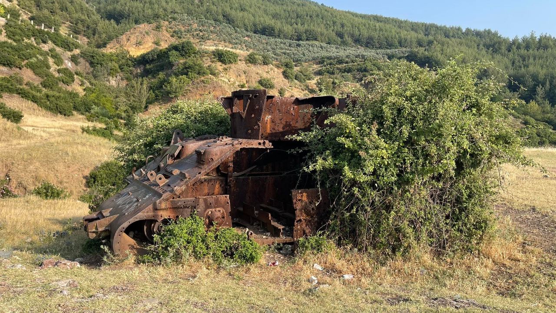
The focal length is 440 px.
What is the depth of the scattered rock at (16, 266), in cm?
621.5
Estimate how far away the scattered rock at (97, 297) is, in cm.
485.2
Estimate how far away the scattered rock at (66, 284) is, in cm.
525.0
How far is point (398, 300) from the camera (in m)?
5.35
